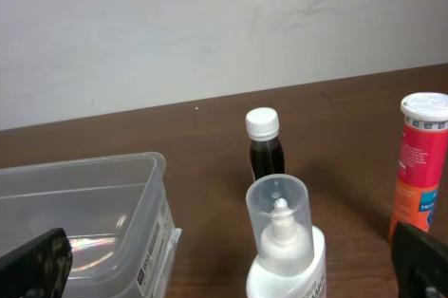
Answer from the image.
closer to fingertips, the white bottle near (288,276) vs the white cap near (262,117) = white bottle
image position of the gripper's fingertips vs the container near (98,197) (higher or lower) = lower
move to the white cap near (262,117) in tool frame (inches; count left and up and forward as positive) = -1.6, -1.4, +7.7
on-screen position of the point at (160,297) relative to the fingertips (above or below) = below
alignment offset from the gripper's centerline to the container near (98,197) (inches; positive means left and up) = +5.0, -4.9
